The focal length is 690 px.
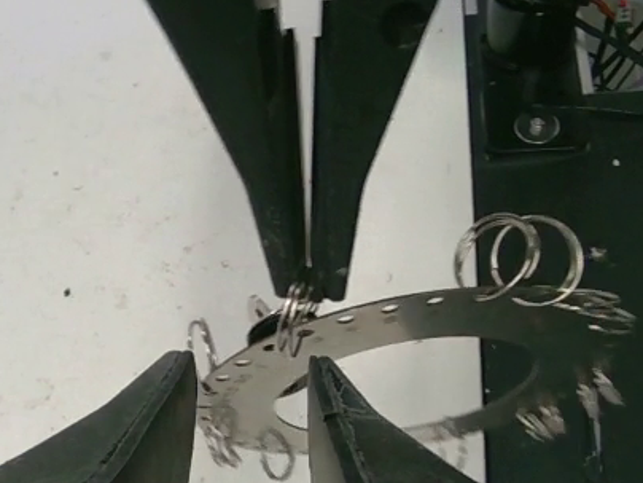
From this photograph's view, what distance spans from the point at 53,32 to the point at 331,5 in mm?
634

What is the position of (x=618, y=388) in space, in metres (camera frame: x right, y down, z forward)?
(0.175, 0.087, 0.414)

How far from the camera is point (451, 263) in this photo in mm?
476

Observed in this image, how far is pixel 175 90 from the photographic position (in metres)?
0.601

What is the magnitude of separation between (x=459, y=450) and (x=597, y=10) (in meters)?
0.364

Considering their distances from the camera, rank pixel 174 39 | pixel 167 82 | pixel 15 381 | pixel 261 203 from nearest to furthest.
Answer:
pixel 174 39 → pixel 261 203 → pixel 15 381 → pixel 167 82

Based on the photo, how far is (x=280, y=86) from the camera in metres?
0.137

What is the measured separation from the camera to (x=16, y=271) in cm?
53.1

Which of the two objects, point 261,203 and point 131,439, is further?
point 261,203

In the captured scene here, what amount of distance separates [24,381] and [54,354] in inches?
1.13

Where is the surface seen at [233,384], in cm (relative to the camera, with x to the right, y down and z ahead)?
(-2.3, 3.7, 17.4)

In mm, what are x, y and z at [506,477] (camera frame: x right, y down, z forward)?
(107, 137, 399)

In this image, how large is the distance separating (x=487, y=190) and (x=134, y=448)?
438 mm

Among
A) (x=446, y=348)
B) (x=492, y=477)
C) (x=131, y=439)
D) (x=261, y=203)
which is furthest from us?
(x=446, y=348)

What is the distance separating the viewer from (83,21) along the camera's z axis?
0.668 meters

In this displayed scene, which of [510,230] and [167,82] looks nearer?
[510,230]

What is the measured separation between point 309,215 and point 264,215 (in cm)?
1.3

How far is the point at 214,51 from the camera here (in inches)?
4.85

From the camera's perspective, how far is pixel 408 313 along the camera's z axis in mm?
169

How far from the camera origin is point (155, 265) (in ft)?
1.681

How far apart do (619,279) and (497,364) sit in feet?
0.313

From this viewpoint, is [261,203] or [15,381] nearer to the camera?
[261,203]

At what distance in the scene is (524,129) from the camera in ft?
1.682
